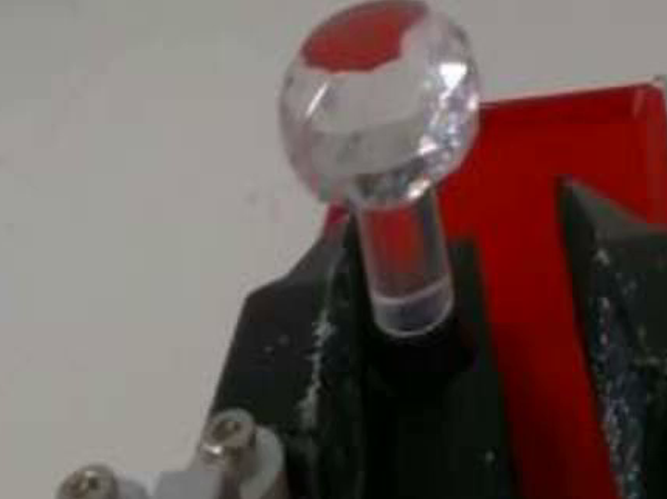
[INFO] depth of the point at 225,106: 30.0 cm
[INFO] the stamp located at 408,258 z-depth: 12.3 cm
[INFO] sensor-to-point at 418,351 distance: 13.2 cm
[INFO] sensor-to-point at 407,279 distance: 12.5 cm
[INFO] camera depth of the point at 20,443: 21.4 cm
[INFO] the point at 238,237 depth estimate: 24.7 cm
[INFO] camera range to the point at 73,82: 34.7 cm
